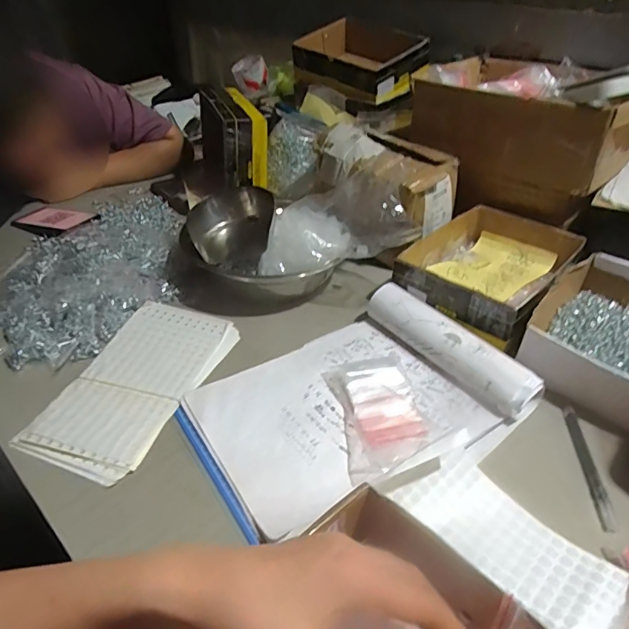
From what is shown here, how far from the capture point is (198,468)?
451mm

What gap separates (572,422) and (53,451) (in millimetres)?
532

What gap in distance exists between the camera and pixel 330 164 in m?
0.764

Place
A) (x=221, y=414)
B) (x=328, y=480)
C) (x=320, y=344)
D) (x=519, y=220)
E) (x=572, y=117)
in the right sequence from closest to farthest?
(x=328, y=480) < (x=221, y=414) < (x=320, y=344) < (x=572, y=117) < (x=519, y=220)

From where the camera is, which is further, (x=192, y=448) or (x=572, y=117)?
(x=572, y=117)

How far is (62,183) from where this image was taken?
3.099 feet

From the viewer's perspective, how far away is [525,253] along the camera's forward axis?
76.3 centimetres

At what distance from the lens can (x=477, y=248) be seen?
2.591ft

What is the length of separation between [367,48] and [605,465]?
101.2 cm

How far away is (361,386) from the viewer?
51.5 cm

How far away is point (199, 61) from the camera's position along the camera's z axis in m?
1.593

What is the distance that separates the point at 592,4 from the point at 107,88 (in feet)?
3.024

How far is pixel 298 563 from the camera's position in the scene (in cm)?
25.6

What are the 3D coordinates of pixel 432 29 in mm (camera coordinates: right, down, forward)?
(252, -609, 1021)

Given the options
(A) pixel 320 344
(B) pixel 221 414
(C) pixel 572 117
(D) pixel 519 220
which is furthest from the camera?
(D) pixel 519 220

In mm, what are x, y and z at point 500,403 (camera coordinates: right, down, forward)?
(195, 93, 499)

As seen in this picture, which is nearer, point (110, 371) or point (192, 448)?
point (192, 448)

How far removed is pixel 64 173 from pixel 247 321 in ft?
1.863

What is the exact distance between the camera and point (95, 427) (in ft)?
1.586

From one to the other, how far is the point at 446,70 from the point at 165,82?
113.1 centimetres

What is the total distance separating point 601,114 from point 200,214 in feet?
1.889

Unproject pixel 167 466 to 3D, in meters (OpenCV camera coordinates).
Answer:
(-0.139, 0.144, 0.451)

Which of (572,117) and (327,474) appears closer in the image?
(327,474)
